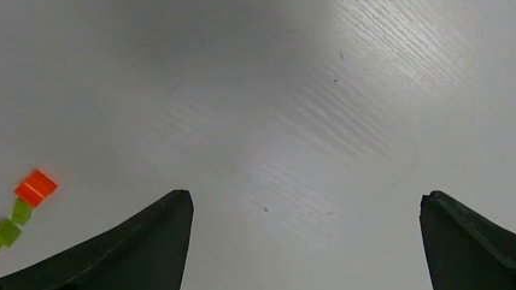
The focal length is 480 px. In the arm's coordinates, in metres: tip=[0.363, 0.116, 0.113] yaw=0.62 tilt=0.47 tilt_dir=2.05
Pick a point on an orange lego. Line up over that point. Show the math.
Orange lego: at (37, 185)
Where the gripper would land: (291, 82)
Error right in the picture: about -0.151 m
Error up in the picture: about -0.058 m
Picture right, in the arm's axes = (cos(yaw), sin(yaw)) = (cos(0.62), sin(0.62)) = (0.814, 0.581)
Picture up, in the arm's axes = (-sin(yaw), cos(yaw)) = (-0.581, 0.814)
Move = error right * picture right + error up * picture up = -0.151 * (0.814, 0.581) + (-0.058) * (-0.581, 0.814) = (-0.089, -0.135) m
Target = tip + move = (0.363, 0.116) + (-0.089, -0.135) = (0.274, -0.019) m
Length of the move = sqrt((-0.089)^2 + (-0.135)^2) = 0.162 m
Already lined up (within 0.02 m)? 0.162 >= 0.02, so no
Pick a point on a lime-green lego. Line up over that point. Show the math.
Lime-green lego: at (22, 209)
Where the gripper would land: (291, 82)
Error right in the picture: about -0.161 m
Error up in the picture: about -0.071 m
Picture right, in the arm's axes = (cos(yaw), sin(yaw)) = (cos(0.62), sin(0.62)) = (0.814, 0.581)
Picture up, in the arm's axes = (-sin(yaw), cos(yaw)) = (-0.581, 0.814)
Move = error right * picture right + error up * picture up = -0.161 * (0.814, 0.581) + (-0.071) * (-0.581, 0.814) = (-0.090, -0.151) m
Target = tip + move = (0.363, 0.116) + (-0.090, -0.151) = (0.273, -0.035) m
Length of the move = sqrt((-0.090)^2 + (-0.151)^2) = 0.176 m
Already lined up (within 0.02 m)? 0.176 >= 0.02, so no
